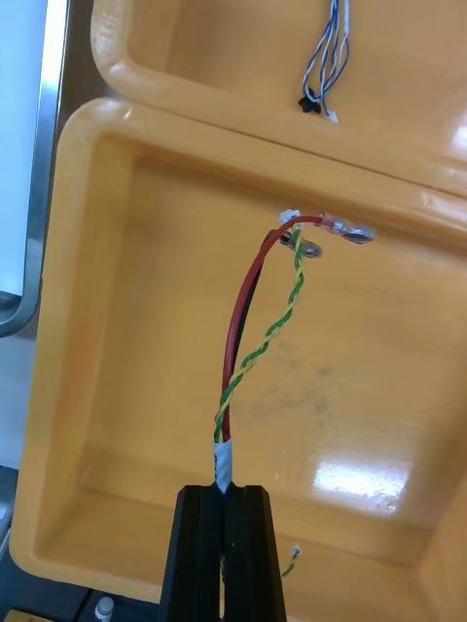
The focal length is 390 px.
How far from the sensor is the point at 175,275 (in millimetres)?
262

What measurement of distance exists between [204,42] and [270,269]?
0.462 ft

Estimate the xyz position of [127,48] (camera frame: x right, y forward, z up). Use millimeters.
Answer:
(-43, 168, 116)

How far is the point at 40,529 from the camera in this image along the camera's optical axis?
10.09 inches

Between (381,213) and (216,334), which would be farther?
(216,334)

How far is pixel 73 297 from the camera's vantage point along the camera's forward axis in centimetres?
20.5

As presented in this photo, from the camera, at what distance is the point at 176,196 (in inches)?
9.72

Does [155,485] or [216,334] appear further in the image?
[155,485]

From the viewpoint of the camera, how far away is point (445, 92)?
22.3 cm

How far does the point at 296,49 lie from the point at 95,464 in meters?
0.33

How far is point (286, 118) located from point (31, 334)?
227 millimetres

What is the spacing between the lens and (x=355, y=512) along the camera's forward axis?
1.040 feet

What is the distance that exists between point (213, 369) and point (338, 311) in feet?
0.32

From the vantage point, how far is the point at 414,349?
0.27 m

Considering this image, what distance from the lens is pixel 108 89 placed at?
23.2cm

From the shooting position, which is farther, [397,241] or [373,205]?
[397,241]

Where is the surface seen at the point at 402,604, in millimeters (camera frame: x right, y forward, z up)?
(140, 300, -232)
